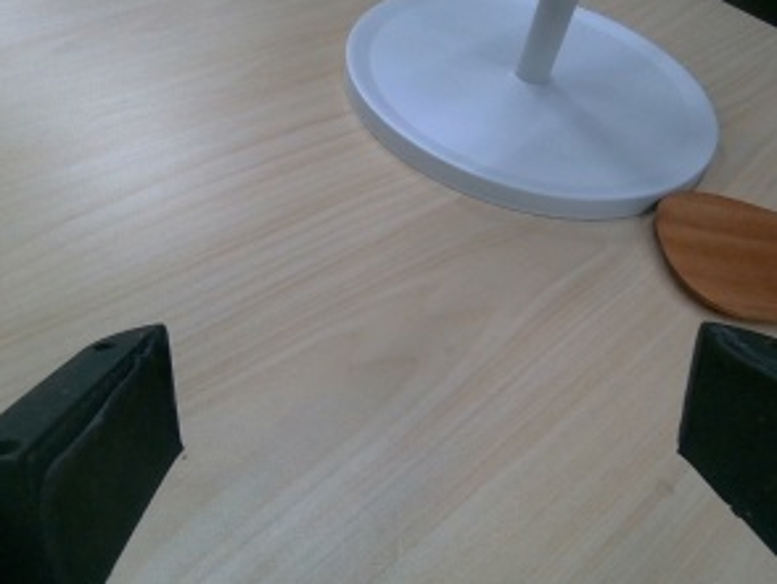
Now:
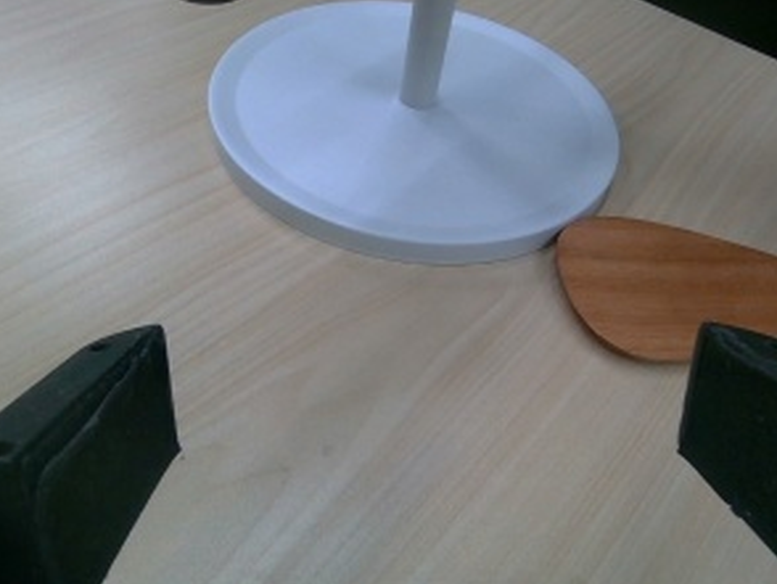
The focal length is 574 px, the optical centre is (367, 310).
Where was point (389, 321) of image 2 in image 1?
[502, 256]
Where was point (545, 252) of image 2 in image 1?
[645, 217]
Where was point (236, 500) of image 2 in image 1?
[371, 379]
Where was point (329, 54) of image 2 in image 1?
[451, 28]
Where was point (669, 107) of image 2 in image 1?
[766, 108]
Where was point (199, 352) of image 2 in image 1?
[338, 260]
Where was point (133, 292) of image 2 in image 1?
[280, 206]
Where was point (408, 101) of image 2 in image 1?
[522, 75]
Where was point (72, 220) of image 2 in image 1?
[227, 143]
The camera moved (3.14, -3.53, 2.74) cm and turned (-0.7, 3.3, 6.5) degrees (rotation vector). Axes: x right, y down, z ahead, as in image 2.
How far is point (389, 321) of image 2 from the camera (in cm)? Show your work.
Match in image 1: (502, 256)
Lens distortion: small
Without the rotation = (502, 256) rotated by (0.7, -3.3, -6.5) degrees = (461, 237)
Parallax in y = 237 - 321 = -84 px
Pixels from centre = 237 - 310 = -73 px
Depth = (focal length * move down - pixels from centre * move ahead) / parallax = (574 * (-3.53) - (-73) * 2.74) / (-84) = (-2026.22 - (-200.02)) / (-84) = -1826.2 / (-84) = 21.7 cm
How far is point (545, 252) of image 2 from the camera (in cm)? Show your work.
Match in image 1: (645, 217)
Lens distortion: small
Without the rotation = (645, 217) rotated by (0.7, -3.3, -6.5) degrees = (594, 184)
Parallax in y = 184 - 252 = -68 px
Pixels from centre = 184 - 310 = -126 px
Depth = (focal length * move down - pixels from centre * move ahead) / parallax = (574 * (-3.53) - (-126) * 2.74) / (-68) = (-2026.22 - (-345.24)) / (-68) = -1680.98 / (-68) = 24.7 cm
